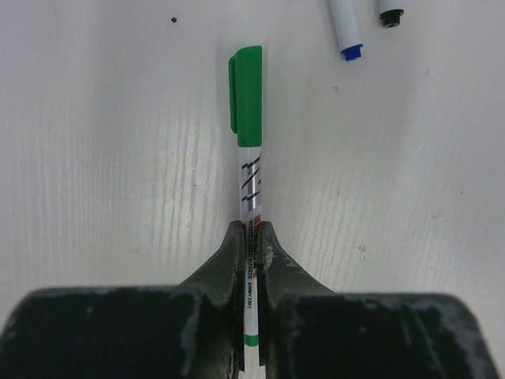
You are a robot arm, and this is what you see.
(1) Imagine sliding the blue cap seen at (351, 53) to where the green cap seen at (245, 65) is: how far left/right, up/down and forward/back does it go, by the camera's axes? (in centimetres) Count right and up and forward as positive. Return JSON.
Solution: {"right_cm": -4.7, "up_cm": -1.0, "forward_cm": -1.0}
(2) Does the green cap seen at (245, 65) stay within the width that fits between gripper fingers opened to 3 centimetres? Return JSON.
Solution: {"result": true}
